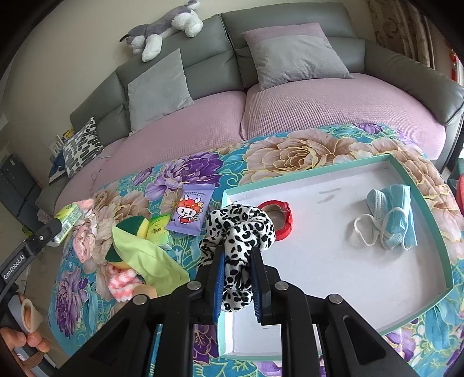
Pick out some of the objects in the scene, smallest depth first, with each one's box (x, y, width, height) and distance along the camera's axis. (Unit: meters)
- white shallow box: [218, 155, 236, 206], 0.191 m
- red tape roll: [258, 200, 35, 41], 0.214 m
- light green cloth: [112, 226, 78, 70], 0.249 m
- green tissue pack: [146, 214, 27, 37], 0.274 m
- purple snack packet: [165, 184, 50, 52], 0.276 m
- gray pillow: [128, 49, 66, 84], 0.700 m
- gray pillow: [96, 104, 34, 43], 0.948 m

